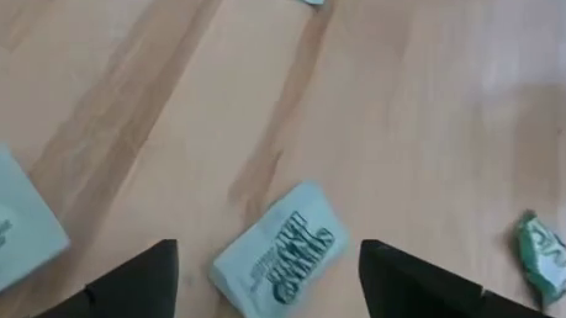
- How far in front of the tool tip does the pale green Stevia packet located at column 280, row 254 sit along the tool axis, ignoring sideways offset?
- 27mm.
